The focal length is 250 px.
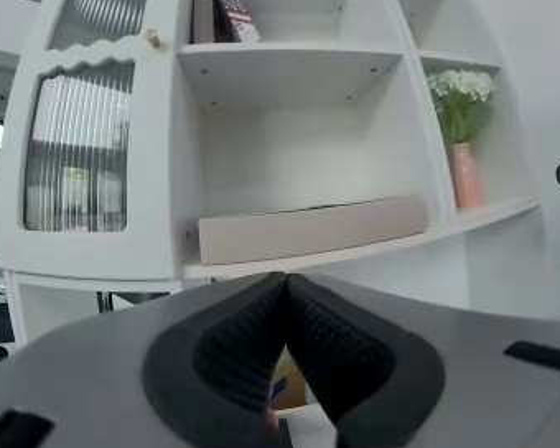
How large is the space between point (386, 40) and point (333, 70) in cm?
12.9

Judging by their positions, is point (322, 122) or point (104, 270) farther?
point (322, 122)

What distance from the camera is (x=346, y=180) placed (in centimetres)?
57.4

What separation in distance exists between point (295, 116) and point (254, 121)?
0.332 feet

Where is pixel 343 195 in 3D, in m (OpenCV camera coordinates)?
(0.149, -0.064, 0.576)

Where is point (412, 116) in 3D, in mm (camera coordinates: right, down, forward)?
(231, -174, 366)

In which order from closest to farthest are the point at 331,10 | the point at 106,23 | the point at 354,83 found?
the point at 106,23 < the point at 354,83 < the point at 331,10

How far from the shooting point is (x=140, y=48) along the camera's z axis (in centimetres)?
26.6

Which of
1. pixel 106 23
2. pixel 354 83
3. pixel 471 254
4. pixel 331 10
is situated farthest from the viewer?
pixel 471 254

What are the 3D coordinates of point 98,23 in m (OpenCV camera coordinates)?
(-0.310, -0.306, 0.264)

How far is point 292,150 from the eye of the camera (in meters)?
0.557

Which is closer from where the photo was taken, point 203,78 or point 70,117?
point 70,117

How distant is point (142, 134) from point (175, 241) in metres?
0.142

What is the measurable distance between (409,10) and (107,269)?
94.5 cm

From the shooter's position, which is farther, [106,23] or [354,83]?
[354,83]

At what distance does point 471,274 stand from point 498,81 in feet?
1.716

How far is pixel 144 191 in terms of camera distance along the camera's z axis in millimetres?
284

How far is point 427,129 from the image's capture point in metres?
0.347

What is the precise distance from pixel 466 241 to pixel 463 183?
11.39 inches

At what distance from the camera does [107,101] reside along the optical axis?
0.930 ft

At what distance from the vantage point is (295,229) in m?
0.328

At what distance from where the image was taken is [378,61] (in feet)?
1.179

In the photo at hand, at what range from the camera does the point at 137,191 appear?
0.283m
